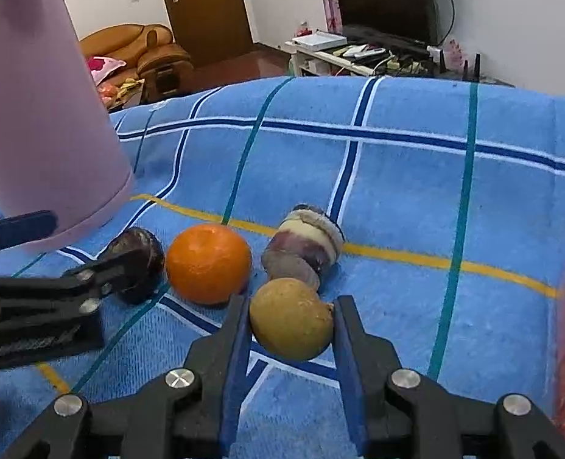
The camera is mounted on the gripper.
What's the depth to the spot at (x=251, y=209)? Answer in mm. Approximately 261 mm.
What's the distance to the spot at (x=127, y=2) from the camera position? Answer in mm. Approximately 3316 mm.
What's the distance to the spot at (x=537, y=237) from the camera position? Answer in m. Approximately 0.182 m.
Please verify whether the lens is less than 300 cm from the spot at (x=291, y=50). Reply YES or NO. YES.
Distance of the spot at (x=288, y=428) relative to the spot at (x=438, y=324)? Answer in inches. Approximately 3.4 in.
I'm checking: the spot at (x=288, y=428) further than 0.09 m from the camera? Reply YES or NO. YES.
